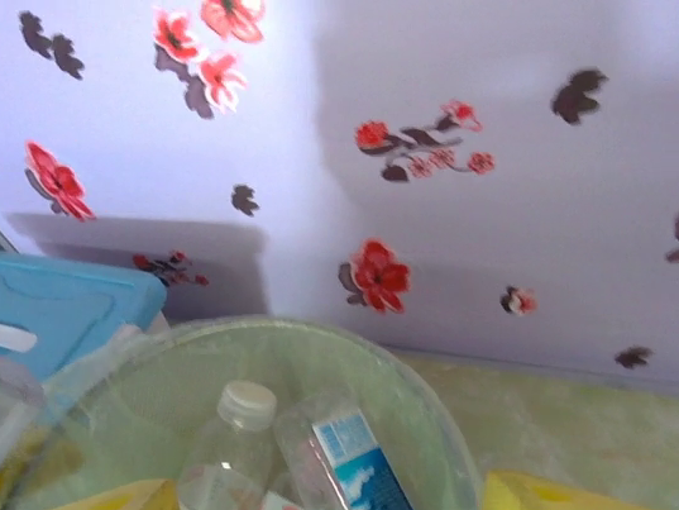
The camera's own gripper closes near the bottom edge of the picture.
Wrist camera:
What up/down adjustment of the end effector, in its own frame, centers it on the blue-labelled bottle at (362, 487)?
down 15.3 cm
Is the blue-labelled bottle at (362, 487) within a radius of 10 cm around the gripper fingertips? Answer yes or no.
no
